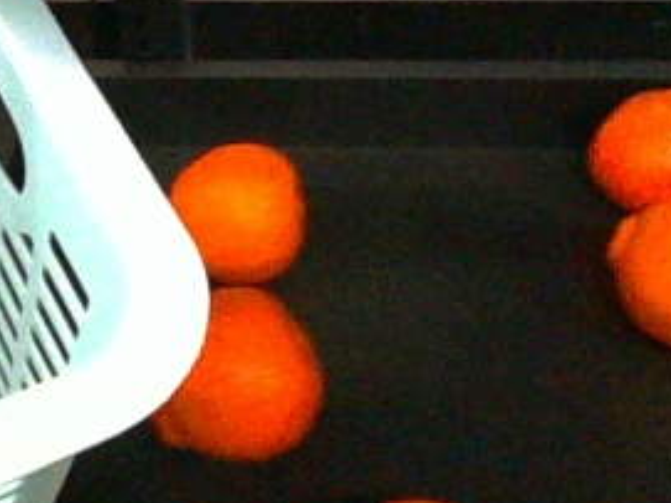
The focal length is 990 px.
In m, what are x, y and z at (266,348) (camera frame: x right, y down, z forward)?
(-0.035, 0.047, 0.491)

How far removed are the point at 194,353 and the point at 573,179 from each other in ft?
1.96

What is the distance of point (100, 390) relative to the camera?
20.0 cm

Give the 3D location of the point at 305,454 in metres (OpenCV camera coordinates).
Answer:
(-0.017, 0.107, 0.537)

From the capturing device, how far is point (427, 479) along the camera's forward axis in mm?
547

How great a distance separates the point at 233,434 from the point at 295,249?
0.15m

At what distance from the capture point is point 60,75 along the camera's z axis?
0.838 ft

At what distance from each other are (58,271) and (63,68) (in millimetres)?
55

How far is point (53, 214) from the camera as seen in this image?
25.3cm

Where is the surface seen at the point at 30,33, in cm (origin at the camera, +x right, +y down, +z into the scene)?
(-8.5, -6.0, 26.3)

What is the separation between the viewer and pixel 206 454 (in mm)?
495

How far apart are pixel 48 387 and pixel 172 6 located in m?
0.37

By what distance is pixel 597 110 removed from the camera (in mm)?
753

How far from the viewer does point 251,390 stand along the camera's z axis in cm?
48.3

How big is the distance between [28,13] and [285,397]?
27.7 cm

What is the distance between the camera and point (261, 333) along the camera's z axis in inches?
19.34

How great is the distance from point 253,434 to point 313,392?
4.2 centimetres

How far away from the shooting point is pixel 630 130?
696mm
